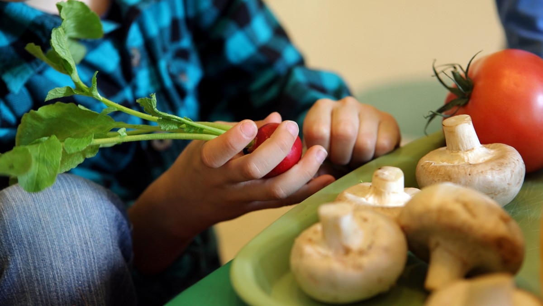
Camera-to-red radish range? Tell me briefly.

It's 36.0 centimeters away.

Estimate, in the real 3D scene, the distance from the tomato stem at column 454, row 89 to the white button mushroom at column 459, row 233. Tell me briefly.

I'd say 13.8 centimeters.

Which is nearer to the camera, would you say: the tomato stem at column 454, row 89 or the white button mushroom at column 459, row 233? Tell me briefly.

The white button mushroom is closest.

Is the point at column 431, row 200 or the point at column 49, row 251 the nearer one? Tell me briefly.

The point at column 431, row 200 is the nearer one.

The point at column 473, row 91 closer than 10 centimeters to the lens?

No

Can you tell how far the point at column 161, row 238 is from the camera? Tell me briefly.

45.3 centimeters, roughly.

